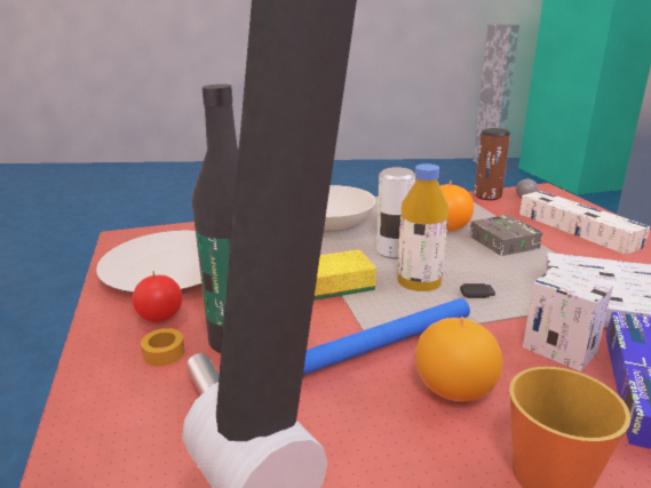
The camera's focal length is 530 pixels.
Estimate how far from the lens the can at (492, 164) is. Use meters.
The estimated depth of the can at (492, 164) from the camera is 1.035 m.
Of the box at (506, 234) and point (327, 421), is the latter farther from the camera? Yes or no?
No
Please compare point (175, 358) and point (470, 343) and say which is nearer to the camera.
Comparing point (175, 358) and point (470, 343), the smaller distance from the camera belongs to point (470, 343).
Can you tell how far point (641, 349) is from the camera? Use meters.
Point (641, 349) lies at roughly 0.568 m from the camera.
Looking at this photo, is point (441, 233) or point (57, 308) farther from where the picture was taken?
Comparing point (441, 233) with point (57, 308), the object at greater depth is point (57, 308).
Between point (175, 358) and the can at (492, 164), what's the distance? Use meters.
The real-world distance between point (175, 358) and the can at (492, 164) is approximately 0.718 m.
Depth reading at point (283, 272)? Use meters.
The z-distance from the camera to point (283, 272) is 0.289 m.
